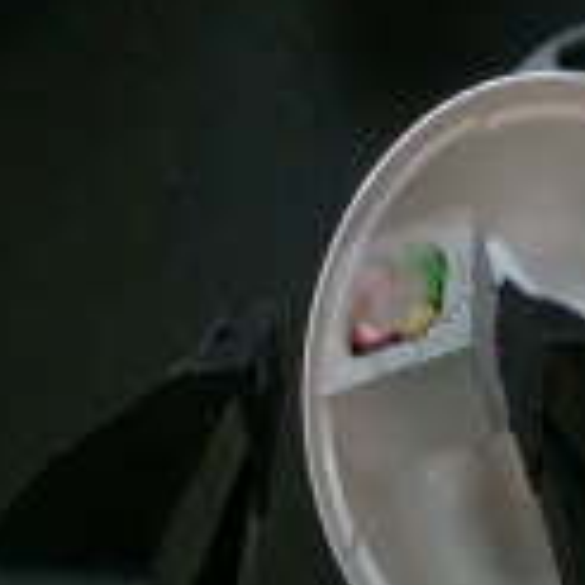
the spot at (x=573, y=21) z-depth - 24.6 centimeters
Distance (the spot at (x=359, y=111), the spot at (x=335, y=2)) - 3.9 centimeters
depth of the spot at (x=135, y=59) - 32.8 centimeters
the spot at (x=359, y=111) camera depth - 27.4 centimeters
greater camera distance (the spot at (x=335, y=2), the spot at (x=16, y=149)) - the spot at (x=16, y=149)
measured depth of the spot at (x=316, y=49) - 28.8 centimeters
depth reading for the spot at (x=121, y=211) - 31.2 centimeters
